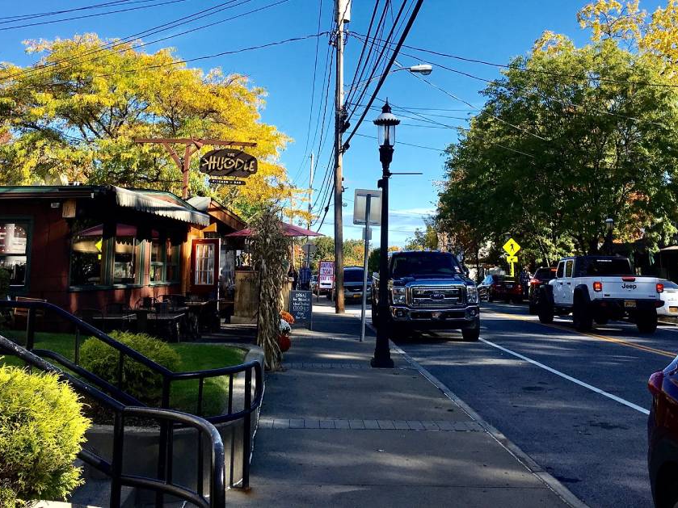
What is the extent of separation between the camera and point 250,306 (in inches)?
534

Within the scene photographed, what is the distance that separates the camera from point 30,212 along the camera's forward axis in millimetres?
11474

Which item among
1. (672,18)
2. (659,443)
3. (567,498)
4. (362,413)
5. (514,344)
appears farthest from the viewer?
(672,18)

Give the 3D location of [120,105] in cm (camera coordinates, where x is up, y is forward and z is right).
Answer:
(689, 2611, -1015)

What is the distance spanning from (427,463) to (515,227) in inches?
1405

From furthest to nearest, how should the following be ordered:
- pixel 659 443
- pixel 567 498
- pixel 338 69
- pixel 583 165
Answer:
1. pixel 583 165
2. pixel 338 69
3. pixel 567 498
4. pixel 659 443

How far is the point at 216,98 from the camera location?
92.0 ft

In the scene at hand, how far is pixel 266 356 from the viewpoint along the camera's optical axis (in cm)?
915

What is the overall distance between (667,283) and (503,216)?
1303cm

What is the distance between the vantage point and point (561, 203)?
1194 inches

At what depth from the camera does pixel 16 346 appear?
10.1 ft

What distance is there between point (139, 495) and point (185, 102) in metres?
25.3

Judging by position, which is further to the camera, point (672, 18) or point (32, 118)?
point (672, 18)

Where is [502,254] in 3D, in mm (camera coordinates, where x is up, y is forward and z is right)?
(-6, 46734, 13462)

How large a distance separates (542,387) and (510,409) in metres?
1.62

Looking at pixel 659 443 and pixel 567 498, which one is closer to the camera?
pixel 659 443

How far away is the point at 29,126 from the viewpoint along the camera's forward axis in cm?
2595

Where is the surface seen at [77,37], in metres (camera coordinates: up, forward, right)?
(10.74, 27.93, -12.95)

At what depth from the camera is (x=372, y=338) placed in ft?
47.5

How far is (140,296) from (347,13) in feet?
43.0

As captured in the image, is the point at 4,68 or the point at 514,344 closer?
the point at 514,344

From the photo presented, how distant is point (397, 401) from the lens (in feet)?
25.1

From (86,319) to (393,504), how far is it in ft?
28.2
